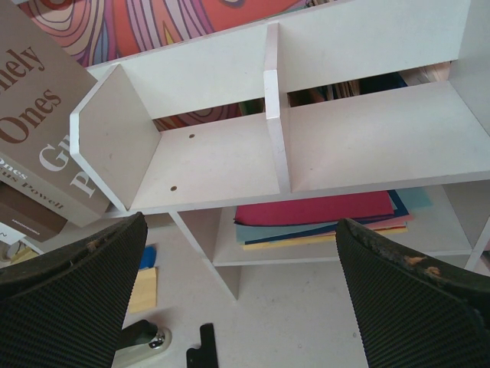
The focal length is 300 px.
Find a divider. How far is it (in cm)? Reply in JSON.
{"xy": [276, 95], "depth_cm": 23.4}
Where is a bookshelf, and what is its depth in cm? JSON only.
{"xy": [417, 136], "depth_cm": 30.0}
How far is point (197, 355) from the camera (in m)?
0.450
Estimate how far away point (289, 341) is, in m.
0.437
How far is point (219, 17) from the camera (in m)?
0.601
